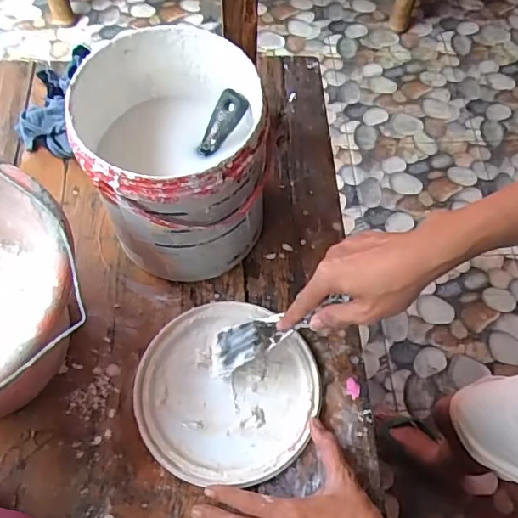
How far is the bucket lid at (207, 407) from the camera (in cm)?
52.1
